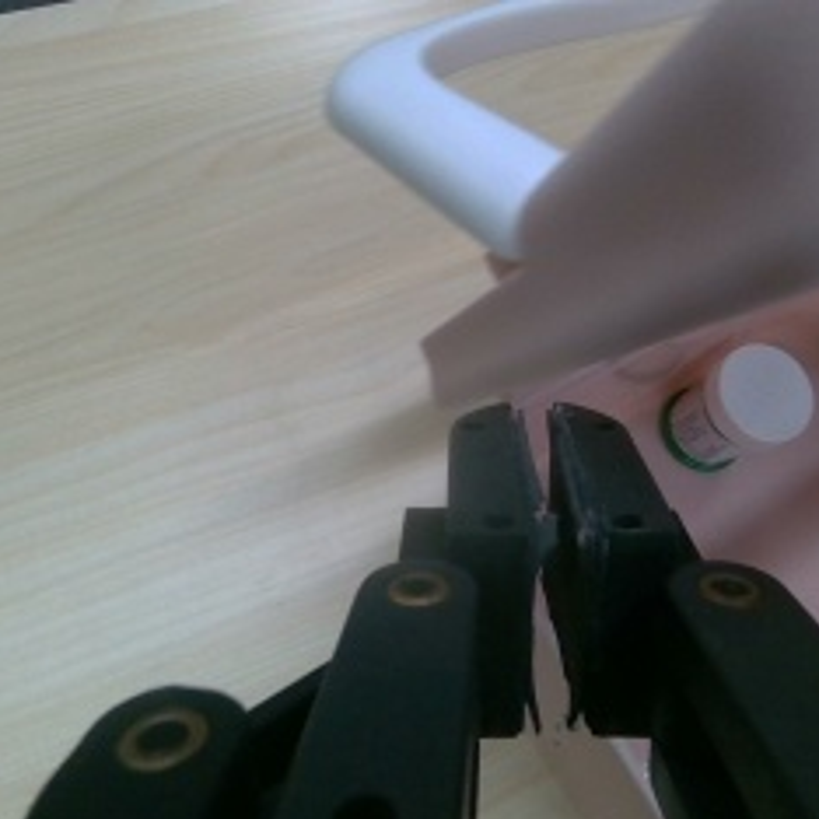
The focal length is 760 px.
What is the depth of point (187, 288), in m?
0.329
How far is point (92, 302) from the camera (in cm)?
32.1
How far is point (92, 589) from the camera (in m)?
0.287
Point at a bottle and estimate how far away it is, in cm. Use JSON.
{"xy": [743, 411], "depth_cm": 28.9}
